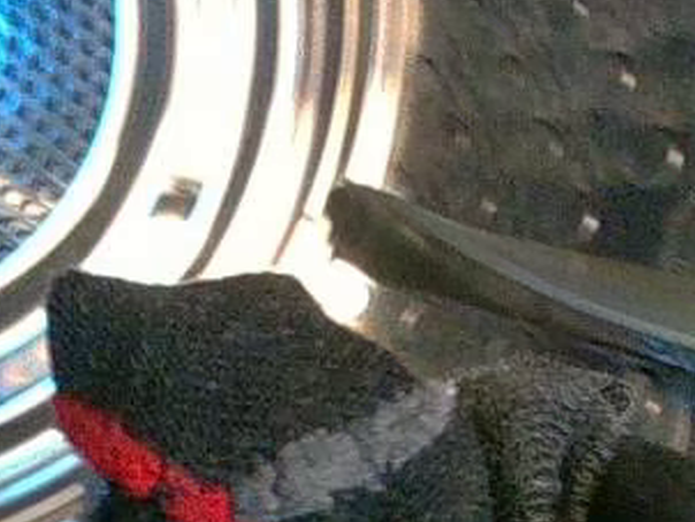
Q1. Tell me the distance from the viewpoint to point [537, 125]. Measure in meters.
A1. Depth: 0.465 m.

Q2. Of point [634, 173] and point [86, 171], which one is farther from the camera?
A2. Looks like point [86, 171].

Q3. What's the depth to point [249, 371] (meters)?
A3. 0.066 m, roughly.

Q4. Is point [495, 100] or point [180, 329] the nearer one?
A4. Point [180, 329] is closest.

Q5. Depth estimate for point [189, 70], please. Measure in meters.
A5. Maybe 0.534 m.

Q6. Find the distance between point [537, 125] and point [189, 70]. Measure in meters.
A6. approx 0.196 m

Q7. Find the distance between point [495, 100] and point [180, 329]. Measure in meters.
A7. I'd say 0.440 m.

